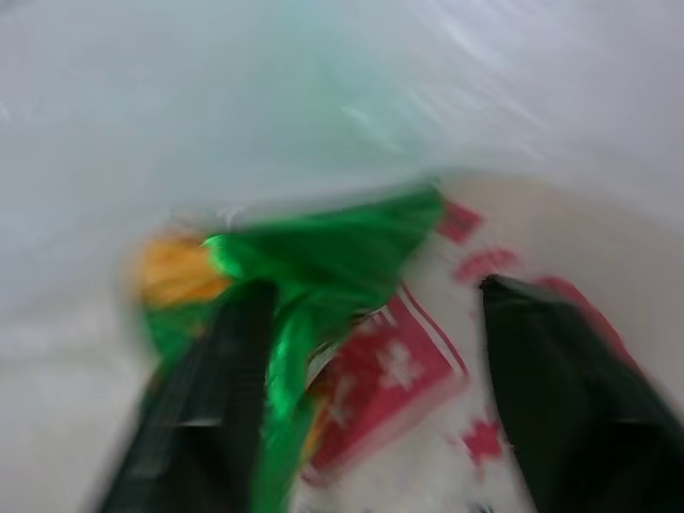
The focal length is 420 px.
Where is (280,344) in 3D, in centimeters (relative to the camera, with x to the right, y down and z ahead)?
(-1.4, 2.2, 10.5)

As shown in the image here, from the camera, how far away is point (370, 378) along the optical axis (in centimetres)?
16.6

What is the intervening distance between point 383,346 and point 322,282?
2.34 inches

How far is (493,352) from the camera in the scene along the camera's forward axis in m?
0.091

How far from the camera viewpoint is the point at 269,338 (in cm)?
8.6

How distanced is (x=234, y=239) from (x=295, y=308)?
2.3 centimetres

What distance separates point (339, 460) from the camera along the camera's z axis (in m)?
0.173

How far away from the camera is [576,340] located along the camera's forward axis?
68 millimetres

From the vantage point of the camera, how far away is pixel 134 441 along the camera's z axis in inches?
2.40

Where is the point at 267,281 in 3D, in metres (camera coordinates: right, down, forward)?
(-0.015, 0.005, 0.090)

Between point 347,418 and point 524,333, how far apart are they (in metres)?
0.114

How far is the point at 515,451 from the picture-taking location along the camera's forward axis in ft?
0.265

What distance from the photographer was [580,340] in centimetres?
6.8

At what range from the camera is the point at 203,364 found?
0.068 m

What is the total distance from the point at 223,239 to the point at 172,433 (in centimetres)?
4.8

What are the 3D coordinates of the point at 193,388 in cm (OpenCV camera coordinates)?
(-2.2, 2.0, 6.4)
